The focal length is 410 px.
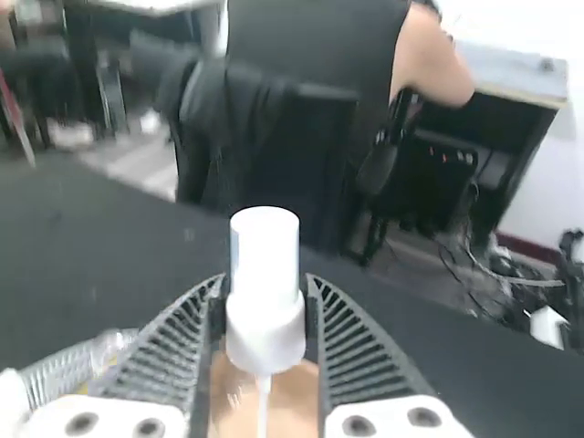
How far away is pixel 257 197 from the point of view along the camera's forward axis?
2.782 feet

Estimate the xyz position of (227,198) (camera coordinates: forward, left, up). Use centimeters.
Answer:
(85.7, 12.4, 3.1)

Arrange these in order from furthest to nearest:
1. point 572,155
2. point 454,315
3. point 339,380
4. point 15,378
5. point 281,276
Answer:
point 572,155
point 454,315
point 15,378
point 281,276
point 339,380

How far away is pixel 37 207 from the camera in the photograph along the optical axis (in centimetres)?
62.0

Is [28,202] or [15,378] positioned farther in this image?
[28,202]

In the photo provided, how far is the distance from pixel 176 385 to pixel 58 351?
16.88 inches

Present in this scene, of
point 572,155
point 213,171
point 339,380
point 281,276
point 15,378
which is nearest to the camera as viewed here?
point 339,380

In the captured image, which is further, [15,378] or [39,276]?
[39,276]

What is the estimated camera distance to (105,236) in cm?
58.0

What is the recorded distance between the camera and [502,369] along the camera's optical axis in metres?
0.454

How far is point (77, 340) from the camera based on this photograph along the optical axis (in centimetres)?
45.1

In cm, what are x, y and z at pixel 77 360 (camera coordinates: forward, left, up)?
(42.6, 21.5, -15.1)

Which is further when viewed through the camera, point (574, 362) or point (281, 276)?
point (574, 362)

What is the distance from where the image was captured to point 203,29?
186.4 centimetres

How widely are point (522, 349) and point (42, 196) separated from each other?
691 millimetres

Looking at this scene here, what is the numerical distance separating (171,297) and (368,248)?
950mm

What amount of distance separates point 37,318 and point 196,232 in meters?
0.218

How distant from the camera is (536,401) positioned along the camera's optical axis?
1.401 ft

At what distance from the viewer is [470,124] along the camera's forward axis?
1.328 meters

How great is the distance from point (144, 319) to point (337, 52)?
1.798 ft

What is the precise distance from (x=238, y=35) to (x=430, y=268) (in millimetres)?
1079

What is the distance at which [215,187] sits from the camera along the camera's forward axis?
85.5cm

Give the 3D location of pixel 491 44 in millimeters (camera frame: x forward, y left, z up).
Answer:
(1551, -761, 632)
